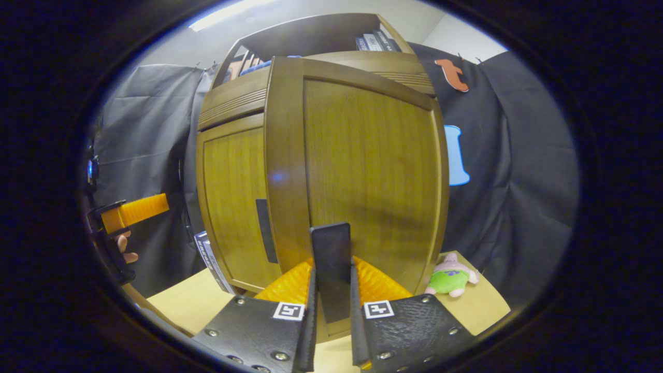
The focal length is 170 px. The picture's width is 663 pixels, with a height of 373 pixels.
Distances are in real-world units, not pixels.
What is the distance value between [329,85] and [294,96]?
0.139 feet

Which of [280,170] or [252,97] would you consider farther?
[252,97]

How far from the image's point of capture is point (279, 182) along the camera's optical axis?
131 millimetres

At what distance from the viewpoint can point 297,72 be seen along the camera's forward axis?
0.125m

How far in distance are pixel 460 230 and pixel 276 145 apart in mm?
862

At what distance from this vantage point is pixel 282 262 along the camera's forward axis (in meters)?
0.137

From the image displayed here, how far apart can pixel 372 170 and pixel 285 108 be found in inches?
4.27

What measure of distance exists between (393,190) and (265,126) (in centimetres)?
14.7

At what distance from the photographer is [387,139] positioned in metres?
0.167

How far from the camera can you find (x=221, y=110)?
0.969ft

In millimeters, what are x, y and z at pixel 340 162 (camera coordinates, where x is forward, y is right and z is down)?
(155, 8, -30)

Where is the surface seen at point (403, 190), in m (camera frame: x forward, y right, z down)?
(0.179, 0.083, 0.001)

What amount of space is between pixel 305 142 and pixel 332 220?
8.8 centimetres

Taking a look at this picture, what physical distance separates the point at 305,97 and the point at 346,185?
108mm

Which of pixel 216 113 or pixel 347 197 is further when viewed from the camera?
pixel 216 113

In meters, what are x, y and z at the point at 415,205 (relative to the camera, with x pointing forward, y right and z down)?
(0.187, 0.103, 0.021)

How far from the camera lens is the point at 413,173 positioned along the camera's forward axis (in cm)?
18.2

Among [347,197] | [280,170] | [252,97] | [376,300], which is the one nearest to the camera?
[376,300]

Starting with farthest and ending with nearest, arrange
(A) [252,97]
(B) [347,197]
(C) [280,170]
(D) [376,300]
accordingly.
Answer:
(A) [252,97] > (B) [347,197] > (C) [280,170] > (D) [376,300]

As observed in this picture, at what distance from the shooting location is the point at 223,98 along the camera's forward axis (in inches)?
11.38

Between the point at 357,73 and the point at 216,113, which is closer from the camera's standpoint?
the point at 357,73

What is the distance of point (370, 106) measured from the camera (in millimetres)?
157

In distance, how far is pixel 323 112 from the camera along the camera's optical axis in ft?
0.476
